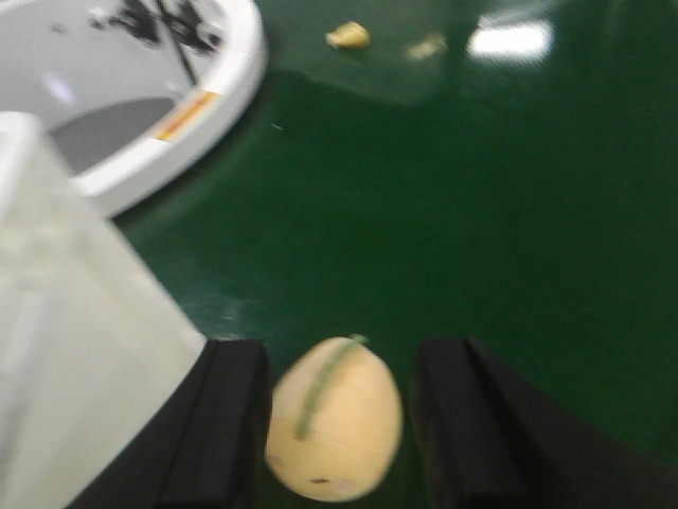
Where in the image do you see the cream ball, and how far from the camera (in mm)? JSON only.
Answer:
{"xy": [334, 425], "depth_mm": 277}

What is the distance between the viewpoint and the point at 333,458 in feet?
0.893

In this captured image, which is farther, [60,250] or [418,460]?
[418,460]

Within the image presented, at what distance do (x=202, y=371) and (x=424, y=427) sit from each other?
4.4 cm

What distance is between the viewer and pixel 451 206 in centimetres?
44.2

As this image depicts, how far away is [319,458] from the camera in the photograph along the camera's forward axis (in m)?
0.273

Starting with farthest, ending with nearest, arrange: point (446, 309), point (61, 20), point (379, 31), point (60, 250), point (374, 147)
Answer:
point (61, 20)
point (379, 31)
point (374, 147)
point (446, 309)
point (60, 250)

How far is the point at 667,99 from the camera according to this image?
0.469 metres

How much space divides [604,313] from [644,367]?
42mm

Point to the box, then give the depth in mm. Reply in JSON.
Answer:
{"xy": [64, 319], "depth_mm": 243}

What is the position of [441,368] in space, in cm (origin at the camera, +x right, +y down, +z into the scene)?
(2.0, 2.5, 10.1)

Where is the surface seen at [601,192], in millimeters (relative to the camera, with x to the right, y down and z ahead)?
(210, -36, 422)

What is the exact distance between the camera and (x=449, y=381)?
9.8 cm

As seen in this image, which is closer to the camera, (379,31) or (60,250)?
(60,250)

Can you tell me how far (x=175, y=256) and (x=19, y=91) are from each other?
0.611 metres

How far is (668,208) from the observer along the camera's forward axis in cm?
40.1

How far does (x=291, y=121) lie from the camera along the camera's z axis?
55.6cm

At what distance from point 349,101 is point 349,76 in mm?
46

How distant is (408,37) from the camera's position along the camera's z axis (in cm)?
61.2
